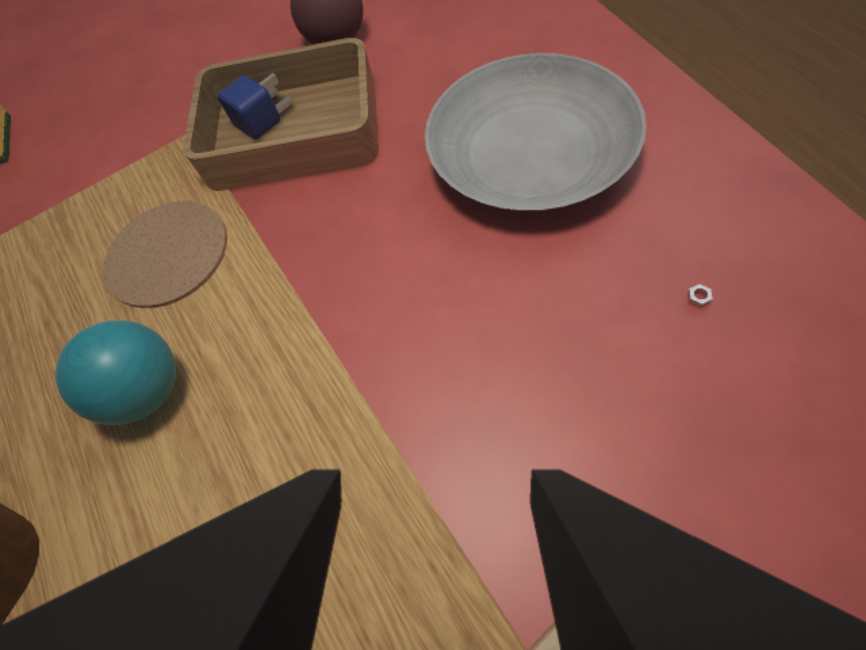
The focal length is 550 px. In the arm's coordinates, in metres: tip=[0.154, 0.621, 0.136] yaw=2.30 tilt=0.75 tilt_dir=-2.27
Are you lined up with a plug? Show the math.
Plug: at (253, 104)
Going straight down, the gripper lands at: (487, 567)
Gap right in the picture ≈ -0.176 m
Gap up in the picture ≈ 0.351 m
Picture right, in the arm's axes = (cos(yaw), sin(yaw)) = (cos(2.30), sin(2.30)) = (-0.666, 0.746)
Picture up, in the arm's axes = (-sin(yaw), cos(yaw)) = (-0.746, -0.666)
Move = gap right × picture right + gap up × picture up = -0.176 × (-0.666, 0.746) + 0.351 × (-0.746, -0.666) = (-0.145, -0.365) m
Goal = tip + move = (0.154, 0.621) + (-0.145, -0.365) = (0.009, 0.256) m
Length of the move = √((-0.145)² + (-0.365)²) = 0.393 m
Lined up (within 0.02 m)? 0.393 ≥ 0.02, so no
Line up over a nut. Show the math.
Nut: at (702, 293)
Going straight down, the gripper lands at: (487, 567)
Gap right in the picture ≈ 0.147 m
Gap up in the picture ≈ 0.161 m
Picture right, in the arm's axes = (cos(yaw), sin(yaw)) = (cos(2.30), sin(2.30)) = (-0.666, 0.746)
Picture up, in the arm's axes = (-sin(yaw), cos(yaw)) = (-0.746, -0.666)
Move = gap right × picture right + gap up × picture up = 0.147 × (-0.666, 0.746) + 0.161 × (-0.746, -0.666) = (-0.218, 0.002) m
Goal = tip + move = (0.154, 0.621) + (-0.218, 0.002) = (-0.064, 0.623) m
Length of the move = √((-0.218)² + 0.002²) = 0.218 m
Lined up to begin with (within 0.02 m)? 0.218 ≥ 0.02, so no
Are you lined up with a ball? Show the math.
Ball: at (115, 373)
Going straight down, the gripper lands at: (487, 567)
Gap right in the picture ≈ -0.210 m
Gap up in the picture ≈ 0.102 m
Picture right, in the arm's axes = (cos(yaw), sin(yaw)) = (cos(2.30), sin(2.30)) = (-0.666, 0.746)
Picture up, in the arm's axes = (-sin(yaw), cos(yaw)) = (-0.746, -0.666)
Move = gap right × picture right + gap up × picture up = -0.210 × (-0.666, 0.746) + 0.102 × (-0.746, -0.666) = (0.064, -0.225) m
Goal = tip + move = (0.154, 0.621) + (0.064, -0.225) = (0.218, 0.396) m
Length of the move = √(0.064² + (-0.225)²) = 0.234 m
Lined up (within 0.02 m)? 0.234 ≥ 0.02, so no
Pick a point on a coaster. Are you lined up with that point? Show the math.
Coaster: at (165, 255)
Going straight down, the gripper lands at: (487, 567)
Gap right in the picture ≈ -0.242 m
Gap up in the picture ≈ 0.227 m
Picture right, in the arm's axes = (cos(yaw), sin(yaw)) = (cos(2.30), sin(2.30)) = (-0.666, 0.746)
Picture up, in the arm's axes = (-sin(yaw), cos(yaw)) = (-0.746, -0.666)
Move = gap right × picture right + gap up × picture up = -0.242 × (-0.666, 0.746) + 0.227 × (-0.746, -0.666) = (-0.008, -0.332) m
Goal = tip + move = (0.154, 0.621) + (-0.008, -0.332) = (0.146, 0.289) m
Length of the move = √((-0.008)² + (-0.332)²) = 0.332 m
Lined up (within 0.02 m)? 0.332 ≥ 0.02, so no
